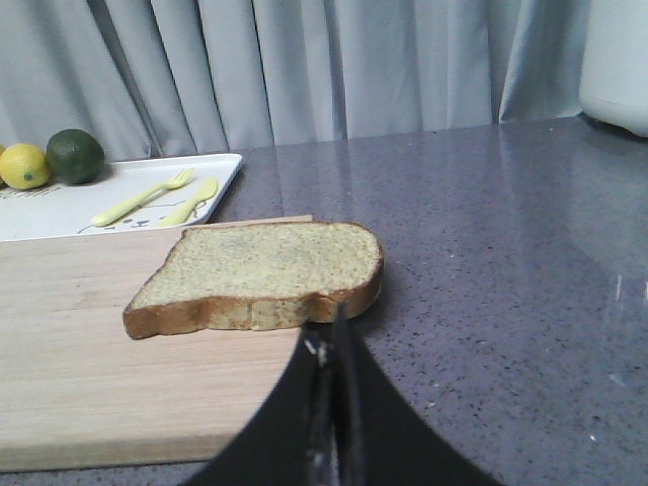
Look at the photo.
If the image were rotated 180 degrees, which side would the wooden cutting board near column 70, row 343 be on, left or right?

right

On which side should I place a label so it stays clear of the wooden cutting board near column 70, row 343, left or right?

right

